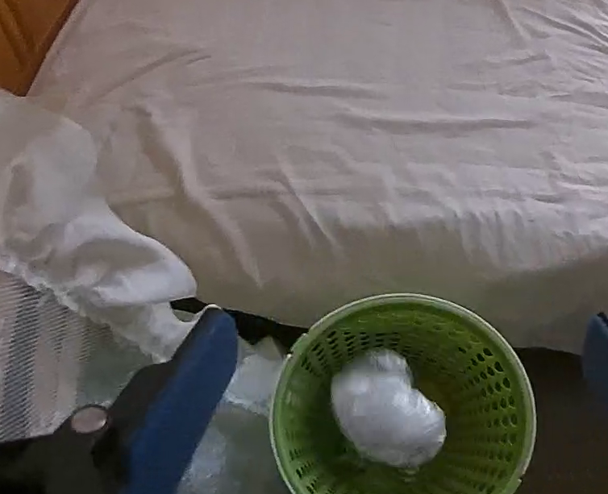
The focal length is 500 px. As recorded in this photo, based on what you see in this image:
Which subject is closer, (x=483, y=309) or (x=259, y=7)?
(x=483, y=309)

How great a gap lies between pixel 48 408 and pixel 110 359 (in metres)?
0.07

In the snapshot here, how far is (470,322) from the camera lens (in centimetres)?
49.5

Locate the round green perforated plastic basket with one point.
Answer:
[404, 418]

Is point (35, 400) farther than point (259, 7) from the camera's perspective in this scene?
No

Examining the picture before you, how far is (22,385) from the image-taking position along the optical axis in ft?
0.79

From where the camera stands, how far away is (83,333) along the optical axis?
0.29 metres

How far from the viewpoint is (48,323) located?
26.3cm

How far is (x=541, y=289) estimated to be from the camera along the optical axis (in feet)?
1.82

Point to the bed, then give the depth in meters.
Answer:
(418,56), 0.682 meters

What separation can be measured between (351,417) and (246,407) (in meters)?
0.15

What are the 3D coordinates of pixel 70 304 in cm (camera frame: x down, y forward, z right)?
(3.7, 27.9, -14.4)

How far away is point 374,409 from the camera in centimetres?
57.0

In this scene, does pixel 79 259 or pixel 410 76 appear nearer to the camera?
pixel 79 259

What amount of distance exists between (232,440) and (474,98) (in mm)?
540

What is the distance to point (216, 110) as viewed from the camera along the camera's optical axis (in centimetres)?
66.0

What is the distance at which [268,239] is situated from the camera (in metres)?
0.59

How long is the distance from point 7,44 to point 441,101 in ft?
2.24

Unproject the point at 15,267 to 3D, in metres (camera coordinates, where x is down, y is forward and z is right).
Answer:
(0.015, 0.242, -0.161)
